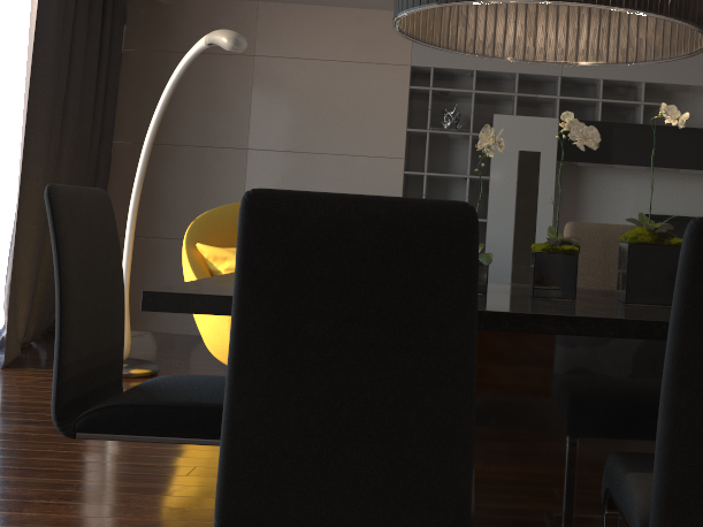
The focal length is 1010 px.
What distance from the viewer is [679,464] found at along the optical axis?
160cm

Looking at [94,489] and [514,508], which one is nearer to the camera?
[514,508]

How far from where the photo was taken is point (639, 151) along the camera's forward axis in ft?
24.1

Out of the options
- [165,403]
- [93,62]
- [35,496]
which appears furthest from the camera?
[93,62]

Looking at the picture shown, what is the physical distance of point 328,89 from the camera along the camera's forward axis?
7576 mm

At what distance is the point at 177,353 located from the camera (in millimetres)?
6781

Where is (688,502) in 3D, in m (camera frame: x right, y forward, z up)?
(0.54, 1.60, -0.39)

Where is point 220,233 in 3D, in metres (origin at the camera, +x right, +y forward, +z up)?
(-0.73, 5.97, 0.18)

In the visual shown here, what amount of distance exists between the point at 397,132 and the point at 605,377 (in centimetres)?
525

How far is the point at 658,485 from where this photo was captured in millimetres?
1614

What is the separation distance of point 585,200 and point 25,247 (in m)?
4.01

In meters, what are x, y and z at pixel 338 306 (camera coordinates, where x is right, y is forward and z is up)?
(-0.02, 1.62, -0.07)

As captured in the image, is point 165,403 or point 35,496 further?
point 35,496

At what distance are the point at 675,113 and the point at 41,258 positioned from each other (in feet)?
16.5

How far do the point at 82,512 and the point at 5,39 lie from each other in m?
4.40

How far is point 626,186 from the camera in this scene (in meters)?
7.73

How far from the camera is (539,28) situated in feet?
7.88

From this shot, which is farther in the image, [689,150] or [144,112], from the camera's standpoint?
[144,112]

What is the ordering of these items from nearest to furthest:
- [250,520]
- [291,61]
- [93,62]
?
[250,520]
[93,62]
[291,61]

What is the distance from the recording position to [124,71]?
7.90 meters

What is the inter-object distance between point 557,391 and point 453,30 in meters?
0.94

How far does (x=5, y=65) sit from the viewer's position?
6.86 metres

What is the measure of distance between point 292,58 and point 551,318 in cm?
590
